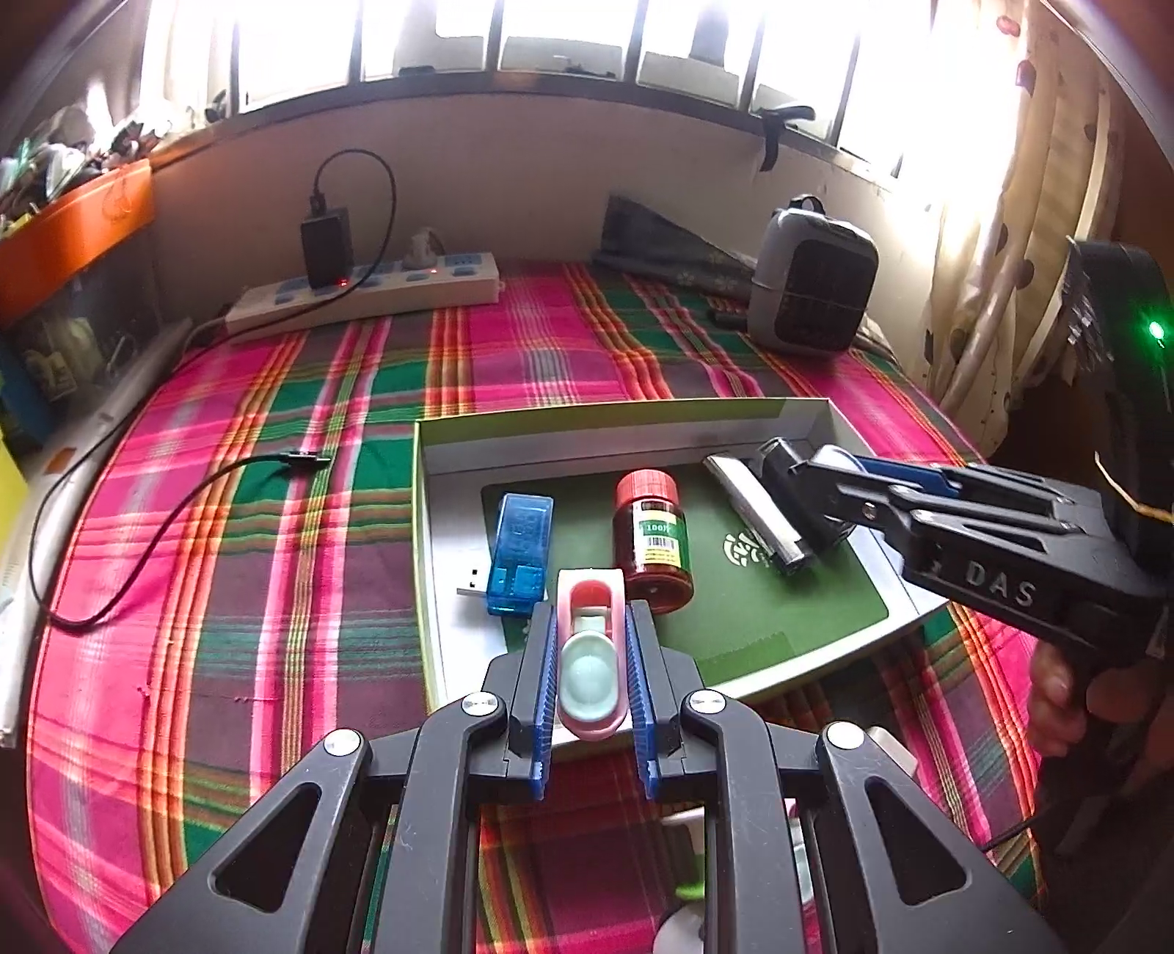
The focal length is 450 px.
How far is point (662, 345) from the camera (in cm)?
34.7
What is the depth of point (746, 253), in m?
0.477
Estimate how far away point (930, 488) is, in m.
0.144
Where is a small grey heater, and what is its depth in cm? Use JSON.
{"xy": [815, 283], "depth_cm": 31.5}
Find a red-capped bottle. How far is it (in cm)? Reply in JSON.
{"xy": [651, 540], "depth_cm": 16.9}
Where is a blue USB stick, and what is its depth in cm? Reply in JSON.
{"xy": [519, 555], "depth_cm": 17.6}
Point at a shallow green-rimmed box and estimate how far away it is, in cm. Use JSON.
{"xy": [441, 558], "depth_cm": 18.8}
